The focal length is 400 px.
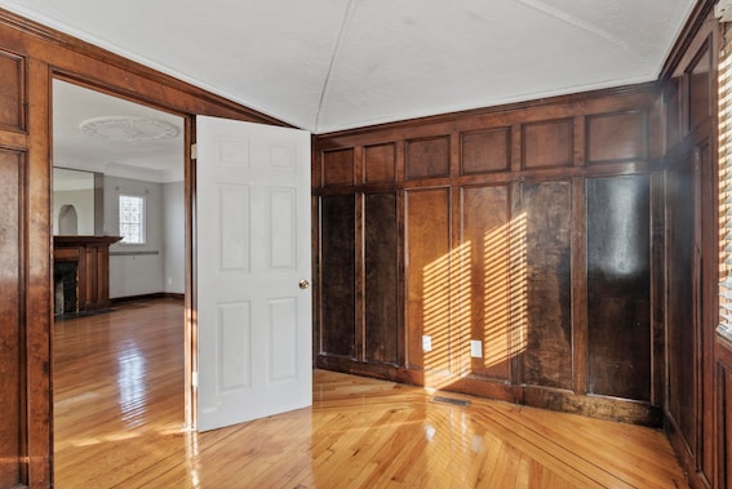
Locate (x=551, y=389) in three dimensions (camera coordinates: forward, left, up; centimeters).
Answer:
(281, -133, -103)

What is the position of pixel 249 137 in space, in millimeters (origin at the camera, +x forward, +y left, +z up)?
(2766, 791, 733)

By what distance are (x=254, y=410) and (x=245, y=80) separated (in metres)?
2.25

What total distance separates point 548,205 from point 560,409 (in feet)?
4.74

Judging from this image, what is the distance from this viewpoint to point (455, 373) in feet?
10.3

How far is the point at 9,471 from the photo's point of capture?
1842 millimetres

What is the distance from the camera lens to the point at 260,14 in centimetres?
210

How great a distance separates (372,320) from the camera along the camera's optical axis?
3.52 meters

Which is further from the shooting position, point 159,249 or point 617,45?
point 159,249

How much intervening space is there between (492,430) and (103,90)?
303 cm

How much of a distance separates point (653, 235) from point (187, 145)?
122 inches

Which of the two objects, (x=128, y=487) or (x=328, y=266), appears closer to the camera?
(x=128, y=487)

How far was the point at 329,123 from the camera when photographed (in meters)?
3.56

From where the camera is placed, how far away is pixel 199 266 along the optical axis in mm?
2587

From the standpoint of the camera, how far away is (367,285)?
3.53 m

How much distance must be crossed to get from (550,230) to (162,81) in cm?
272

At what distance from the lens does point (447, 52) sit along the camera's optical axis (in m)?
2.44

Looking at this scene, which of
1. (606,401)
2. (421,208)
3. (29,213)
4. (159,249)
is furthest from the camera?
(159,249)

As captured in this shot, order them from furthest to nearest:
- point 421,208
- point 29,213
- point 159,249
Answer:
point 159,249 > point 421,208 > point 29,213

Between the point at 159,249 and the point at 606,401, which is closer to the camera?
the point at 606,401

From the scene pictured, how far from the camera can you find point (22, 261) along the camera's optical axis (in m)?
1.88

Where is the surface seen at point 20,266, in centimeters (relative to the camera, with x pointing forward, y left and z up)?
(188, 157, -10)

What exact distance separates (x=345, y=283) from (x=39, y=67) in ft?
8.12
